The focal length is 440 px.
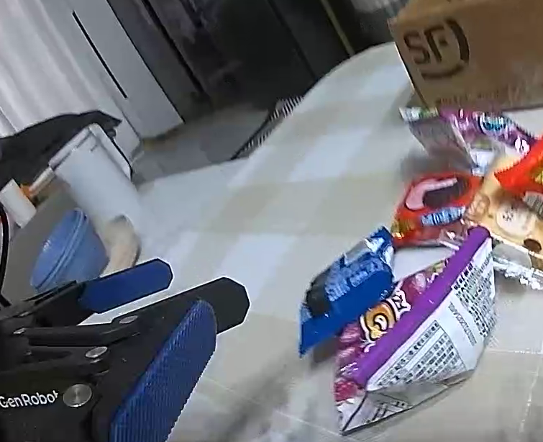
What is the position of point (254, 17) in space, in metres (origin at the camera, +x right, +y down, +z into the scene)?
(-0.145, -1.126, 2.324)

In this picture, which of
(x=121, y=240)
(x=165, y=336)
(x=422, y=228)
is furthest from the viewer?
(x=121, y=240)

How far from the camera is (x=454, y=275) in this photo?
0.192 meters

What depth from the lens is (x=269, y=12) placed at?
2.237m

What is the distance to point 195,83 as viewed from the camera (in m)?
3.111

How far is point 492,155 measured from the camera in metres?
0.261

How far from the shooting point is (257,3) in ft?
7.324

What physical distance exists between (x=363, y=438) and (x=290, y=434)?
5.1 cm

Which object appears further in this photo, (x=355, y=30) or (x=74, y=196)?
(x=355, y=30)

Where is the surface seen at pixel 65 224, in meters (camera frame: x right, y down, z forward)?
(-0.438, 0.016, 0.861)

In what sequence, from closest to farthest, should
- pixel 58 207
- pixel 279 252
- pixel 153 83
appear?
pixel 279 252 < pixel 58 207 < pixel 153 83

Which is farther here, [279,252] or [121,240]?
[121,240]

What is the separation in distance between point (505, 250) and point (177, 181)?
3.223 ft

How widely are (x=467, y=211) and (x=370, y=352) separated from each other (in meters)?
0.103

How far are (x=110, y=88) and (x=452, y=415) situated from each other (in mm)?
4086

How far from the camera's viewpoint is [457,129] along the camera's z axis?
266 mm

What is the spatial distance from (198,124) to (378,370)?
3.395m

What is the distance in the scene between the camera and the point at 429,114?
10.92 inches

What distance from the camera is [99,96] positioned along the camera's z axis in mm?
3727

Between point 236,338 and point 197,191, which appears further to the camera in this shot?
point 197,191

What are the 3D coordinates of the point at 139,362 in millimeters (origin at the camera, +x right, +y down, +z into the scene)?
(-29, 29, 88)

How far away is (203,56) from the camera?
112.00 inches

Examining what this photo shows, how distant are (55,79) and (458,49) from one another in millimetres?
3944
